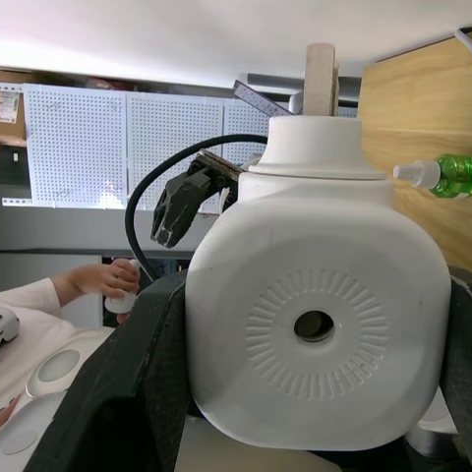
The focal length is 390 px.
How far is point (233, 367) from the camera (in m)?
0.081
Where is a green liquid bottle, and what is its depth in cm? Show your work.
Pixel: (448, 176)
Edge pixels: (436, 158), (436, 195)
Span in pixels = 195 - 158 = 37 px
Actual span: about 3.6 cm
Distance = focal length * actual span / span in pixels = 390 * 3.6 / 37 = 37.9 cm
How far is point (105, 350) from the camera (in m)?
0.064
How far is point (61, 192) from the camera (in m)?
1.228
